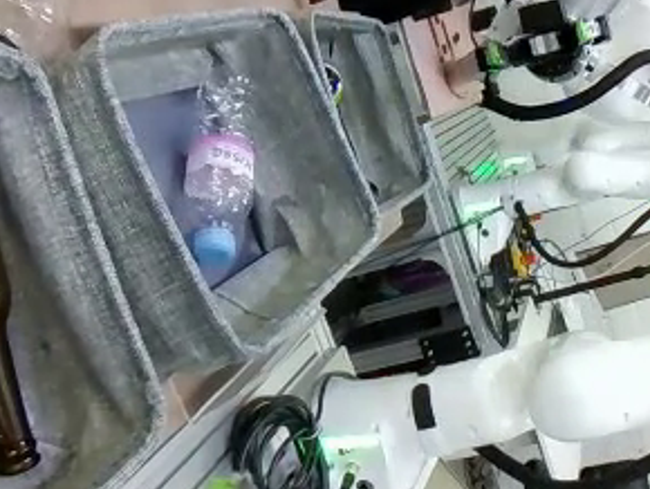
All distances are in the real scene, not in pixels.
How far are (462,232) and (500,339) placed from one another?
31.6 centimetres

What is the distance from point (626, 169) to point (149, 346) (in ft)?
5.289

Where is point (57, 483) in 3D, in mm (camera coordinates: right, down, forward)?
(-149, 127, 415)

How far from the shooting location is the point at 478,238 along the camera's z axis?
206.3 centimetres

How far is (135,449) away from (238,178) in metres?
0.298

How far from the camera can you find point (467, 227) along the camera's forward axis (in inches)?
78.78

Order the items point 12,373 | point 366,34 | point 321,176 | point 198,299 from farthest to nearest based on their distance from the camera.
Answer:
point 366,34, point 321,176, point 198,299, point 12,373

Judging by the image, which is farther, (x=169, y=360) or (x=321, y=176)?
(x=321, y=176)

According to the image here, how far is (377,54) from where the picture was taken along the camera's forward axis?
1.014 m

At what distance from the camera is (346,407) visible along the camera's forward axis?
1019 millimetres

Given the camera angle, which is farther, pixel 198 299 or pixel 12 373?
pixel 198 299

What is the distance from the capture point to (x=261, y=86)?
2.348ft

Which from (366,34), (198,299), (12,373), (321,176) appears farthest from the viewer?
(366,34)

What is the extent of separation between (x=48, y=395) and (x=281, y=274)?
286mm

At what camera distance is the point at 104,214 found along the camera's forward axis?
0.469 meters

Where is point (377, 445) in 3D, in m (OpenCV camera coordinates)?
(0.061, 0.247, 0.980)

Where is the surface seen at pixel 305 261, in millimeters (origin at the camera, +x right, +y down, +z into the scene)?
(-17, 15, 719)

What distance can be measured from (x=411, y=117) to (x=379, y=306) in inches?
54.27

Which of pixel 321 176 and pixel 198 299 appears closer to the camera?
pixel 198 299

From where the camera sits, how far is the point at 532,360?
95.2 cm

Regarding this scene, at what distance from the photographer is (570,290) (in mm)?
2423

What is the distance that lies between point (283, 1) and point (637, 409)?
2.063ft

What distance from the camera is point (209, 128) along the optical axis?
27.35 inches
